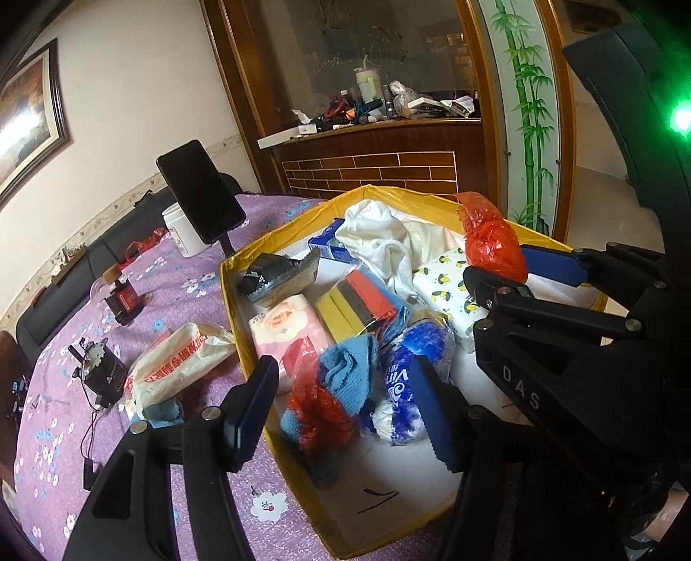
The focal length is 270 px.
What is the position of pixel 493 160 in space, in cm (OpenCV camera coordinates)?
(46.4, -40.5, 66.0)

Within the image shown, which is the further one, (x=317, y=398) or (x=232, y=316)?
(x=232, y=316)

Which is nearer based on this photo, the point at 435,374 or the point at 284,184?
the point at 435,374

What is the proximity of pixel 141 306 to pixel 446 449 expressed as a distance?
1.540 feet

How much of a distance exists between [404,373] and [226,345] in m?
0.146

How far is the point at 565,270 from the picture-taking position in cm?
11.1

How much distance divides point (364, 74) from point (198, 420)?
4.160 feet

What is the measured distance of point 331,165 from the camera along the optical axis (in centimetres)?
107.0

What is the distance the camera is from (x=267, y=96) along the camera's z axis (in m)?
1.207

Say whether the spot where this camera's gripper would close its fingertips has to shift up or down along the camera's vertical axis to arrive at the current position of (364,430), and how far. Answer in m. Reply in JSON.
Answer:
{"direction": "down", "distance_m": 0.045}

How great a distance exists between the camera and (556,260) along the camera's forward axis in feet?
0.381

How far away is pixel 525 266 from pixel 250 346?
0.201m

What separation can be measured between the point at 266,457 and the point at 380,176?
99.1 cm

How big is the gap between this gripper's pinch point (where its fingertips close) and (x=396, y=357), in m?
0.032

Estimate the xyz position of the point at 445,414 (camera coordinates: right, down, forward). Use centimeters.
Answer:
(3.2, 3.9, 7.3)

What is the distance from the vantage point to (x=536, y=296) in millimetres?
171

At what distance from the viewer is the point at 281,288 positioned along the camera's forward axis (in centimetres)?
21.7

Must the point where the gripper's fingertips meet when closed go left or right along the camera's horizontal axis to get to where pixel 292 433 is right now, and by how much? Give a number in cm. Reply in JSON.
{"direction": "left", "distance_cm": 2.7}

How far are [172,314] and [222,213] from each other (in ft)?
0.523

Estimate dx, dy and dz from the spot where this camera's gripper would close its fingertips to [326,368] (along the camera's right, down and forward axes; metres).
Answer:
(-0.009, 0.006, 0.004)

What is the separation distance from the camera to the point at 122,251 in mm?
1081

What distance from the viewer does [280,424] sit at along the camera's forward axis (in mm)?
128

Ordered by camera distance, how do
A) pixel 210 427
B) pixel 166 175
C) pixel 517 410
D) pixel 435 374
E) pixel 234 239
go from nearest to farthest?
pixel 210 427 → pixel 435 374 → pixel 517 410 → pixel 166 175 → pixel 234 239

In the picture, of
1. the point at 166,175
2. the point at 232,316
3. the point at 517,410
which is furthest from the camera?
the point at 166,175

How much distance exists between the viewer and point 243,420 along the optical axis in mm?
73

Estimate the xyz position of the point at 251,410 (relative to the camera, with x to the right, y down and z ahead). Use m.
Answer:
(-0.031, 0.040, 0.079)

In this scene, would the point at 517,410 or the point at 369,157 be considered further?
the point at 369,157
